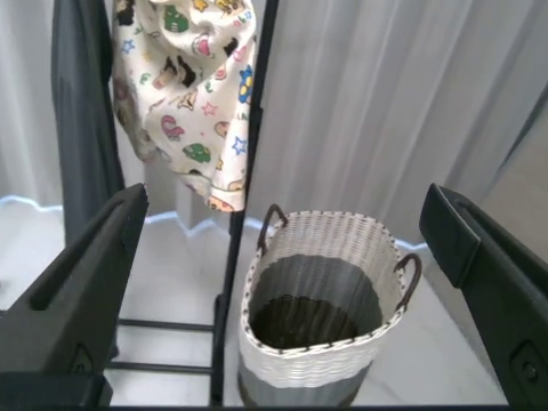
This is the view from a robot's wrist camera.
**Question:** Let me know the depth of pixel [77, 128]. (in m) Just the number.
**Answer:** 0.474

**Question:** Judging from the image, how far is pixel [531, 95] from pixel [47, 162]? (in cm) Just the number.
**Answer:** 181.9

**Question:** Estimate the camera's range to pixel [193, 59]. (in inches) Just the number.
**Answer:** 23.3

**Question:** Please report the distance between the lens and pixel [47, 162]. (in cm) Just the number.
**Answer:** 135.8

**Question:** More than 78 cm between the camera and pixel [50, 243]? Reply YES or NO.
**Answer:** YES

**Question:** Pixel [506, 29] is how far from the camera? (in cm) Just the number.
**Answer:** 123.8

